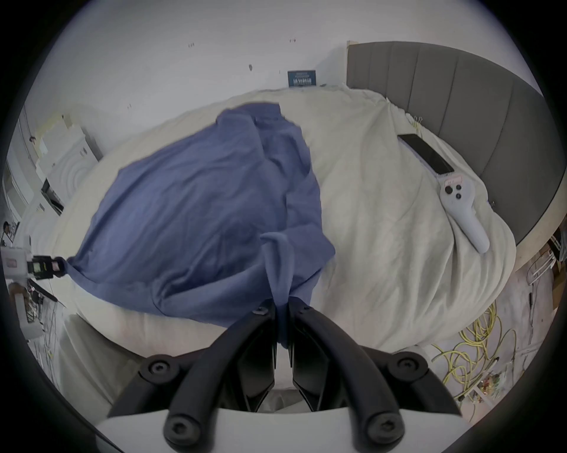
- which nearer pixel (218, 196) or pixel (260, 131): pixel (218, 196)
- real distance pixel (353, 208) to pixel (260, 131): 10.3 inches
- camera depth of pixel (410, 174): 9.0 inches
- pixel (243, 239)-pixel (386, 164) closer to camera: pixel (243, 239)
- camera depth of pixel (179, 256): 7.5 inches
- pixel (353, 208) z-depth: 8.0 inches
